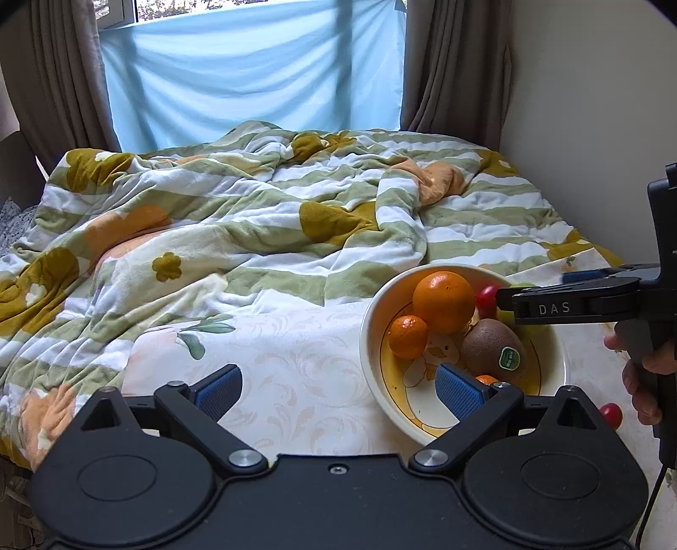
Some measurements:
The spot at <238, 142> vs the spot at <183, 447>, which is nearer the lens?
The spot at <183, 447>.

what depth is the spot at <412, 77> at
Approximately 41.7 inches.

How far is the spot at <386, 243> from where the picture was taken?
Approximately 22.3 inches.

